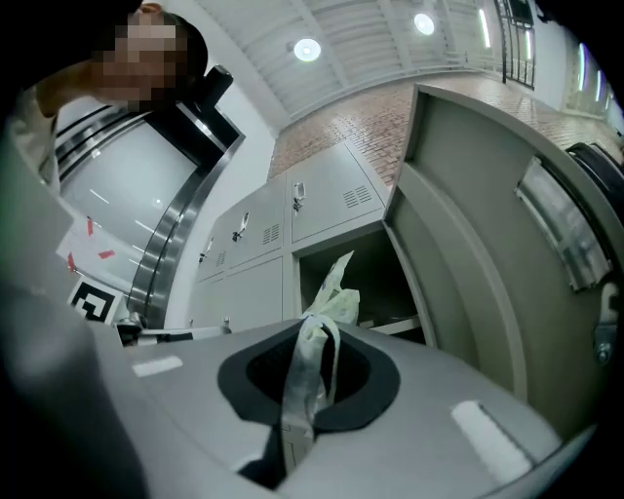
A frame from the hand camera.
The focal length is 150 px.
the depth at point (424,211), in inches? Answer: 6.6in
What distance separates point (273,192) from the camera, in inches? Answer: 24.0in
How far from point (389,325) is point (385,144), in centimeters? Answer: 135.9cm
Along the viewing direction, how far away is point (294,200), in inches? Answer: 17.5in
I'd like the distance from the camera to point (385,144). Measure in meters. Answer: 1.020m
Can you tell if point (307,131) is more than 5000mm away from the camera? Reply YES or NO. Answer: NO
